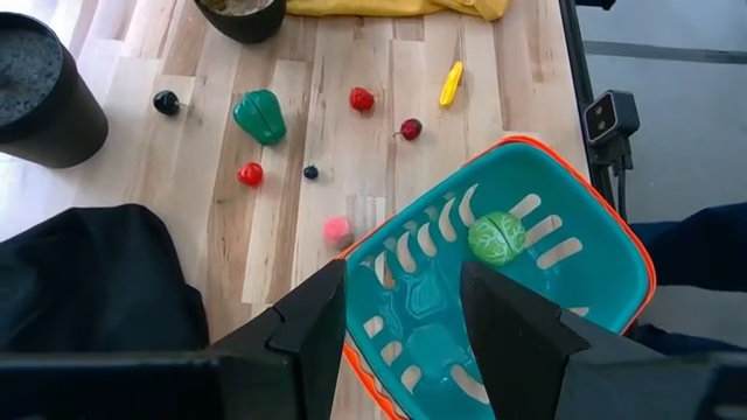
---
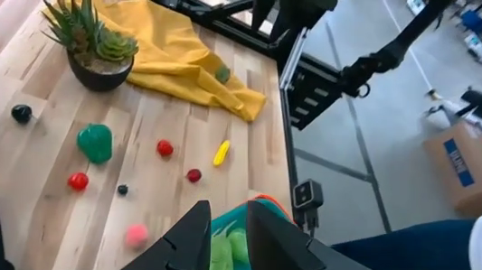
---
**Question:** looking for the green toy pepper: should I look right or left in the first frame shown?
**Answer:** left

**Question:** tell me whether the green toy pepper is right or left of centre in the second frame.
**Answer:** left

